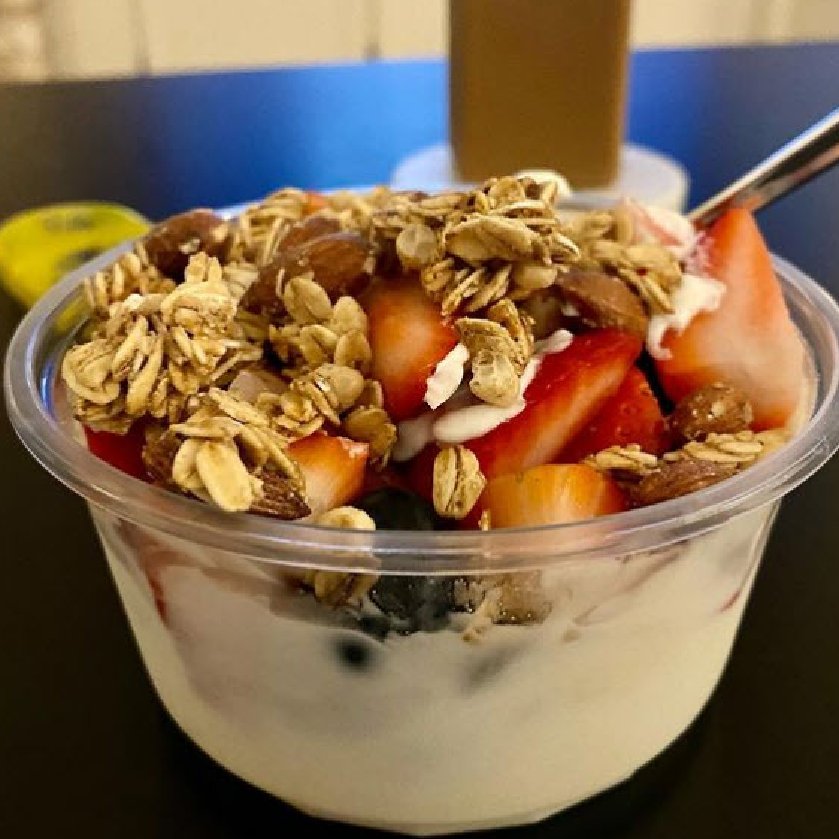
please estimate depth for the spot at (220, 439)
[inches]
9
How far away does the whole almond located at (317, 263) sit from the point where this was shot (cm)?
26
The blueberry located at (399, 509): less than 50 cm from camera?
yes
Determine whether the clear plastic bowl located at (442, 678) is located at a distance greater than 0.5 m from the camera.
no
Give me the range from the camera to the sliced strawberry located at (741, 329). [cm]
27
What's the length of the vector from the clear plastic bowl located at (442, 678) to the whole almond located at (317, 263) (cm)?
6
